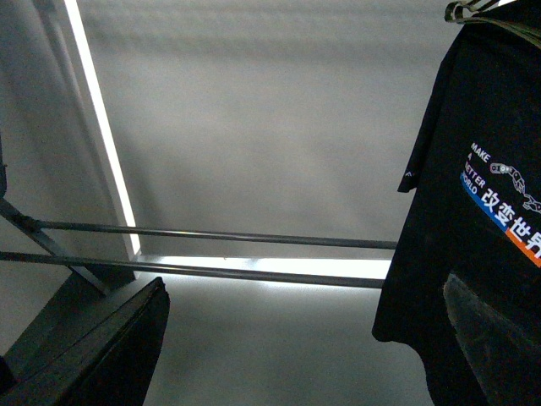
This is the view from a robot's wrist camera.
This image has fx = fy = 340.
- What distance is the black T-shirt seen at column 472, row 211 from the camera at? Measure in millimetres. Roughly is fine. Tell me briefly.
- Somewhere near 565 millimetres.
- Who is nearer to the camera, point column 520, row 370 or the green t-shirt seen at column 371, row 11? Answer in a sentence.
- I can't see the green t-shirt here.
